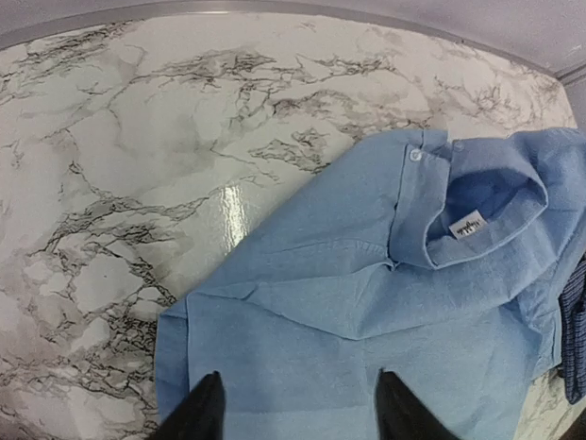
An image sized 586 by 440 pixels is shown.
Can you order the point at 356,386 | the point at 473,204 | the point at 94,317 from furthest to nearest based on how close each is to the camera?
the point at 473,204 → the point at 356,386 → the point at 94,317

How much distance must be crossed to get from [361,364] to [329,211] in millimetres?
129

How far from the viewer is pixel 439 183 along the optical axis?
24.9cm

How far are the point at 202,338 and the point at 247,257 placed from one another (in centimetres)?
6.6

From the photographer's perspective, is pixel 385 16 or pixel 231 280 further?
pixel 385 16

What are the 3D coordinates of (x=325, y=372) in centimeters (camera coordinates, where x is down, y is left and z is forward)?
(11.3, -2.4, 21.8)

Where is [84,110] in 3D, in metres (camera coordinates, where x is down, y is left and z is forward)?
(-0.093, 0.178, 0.221)

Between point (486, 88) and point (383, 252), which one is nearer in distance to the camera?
point (383, 252)

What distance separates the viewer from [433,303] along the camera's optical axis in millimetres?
226

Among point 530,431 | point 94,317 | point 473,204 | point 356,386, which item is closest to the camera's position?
point 94,317

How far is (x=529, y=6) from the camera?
302 millimetres

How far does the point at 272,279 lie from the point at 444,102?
0.296 m

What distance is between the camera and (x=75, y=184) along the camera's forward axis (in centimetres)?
21.2

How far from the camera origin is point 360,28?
1.043 ft

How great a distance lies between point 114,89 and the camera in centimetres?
23.1

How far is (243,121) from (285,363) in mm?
195

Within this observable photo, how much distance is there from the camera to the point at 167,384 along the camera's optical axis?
204 mm

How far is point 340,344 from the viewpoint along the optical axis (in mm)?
225

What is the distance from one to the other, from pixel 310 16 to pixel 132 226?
0.914 feet

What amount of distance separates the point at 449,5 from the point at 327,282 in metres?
0.389

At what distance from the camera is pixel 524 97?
40.9 centimetres

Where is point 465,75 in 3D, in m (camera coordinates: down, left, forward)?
(-0.200, -0.236, 0.363)

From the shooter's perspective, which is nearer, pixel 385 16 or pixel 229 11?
pixel 229 11
